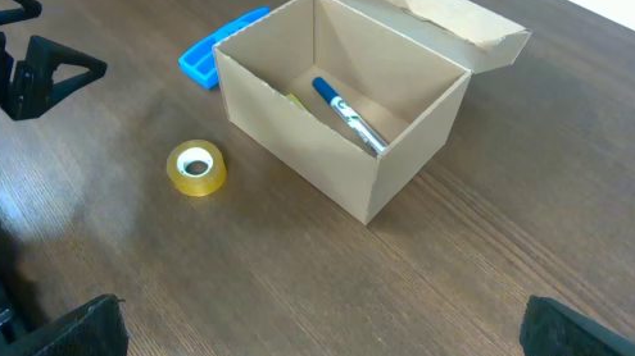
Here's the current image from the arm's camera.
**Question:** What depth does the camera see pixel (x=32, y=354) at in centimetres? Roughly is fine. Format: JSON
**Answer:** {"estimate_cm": 7}

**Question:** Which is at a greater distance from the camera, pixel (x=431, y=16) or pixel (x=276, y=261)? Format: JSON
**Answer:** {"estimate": "pixel (x=431, y=16)"}

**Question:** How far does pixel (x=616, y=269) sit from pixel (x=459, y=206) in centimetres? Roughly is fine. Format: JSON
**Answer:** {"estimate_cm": 14}

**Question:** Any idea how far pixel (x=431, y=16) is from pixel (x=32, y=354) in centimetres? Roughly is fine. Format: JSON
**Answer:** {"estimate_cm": 51}

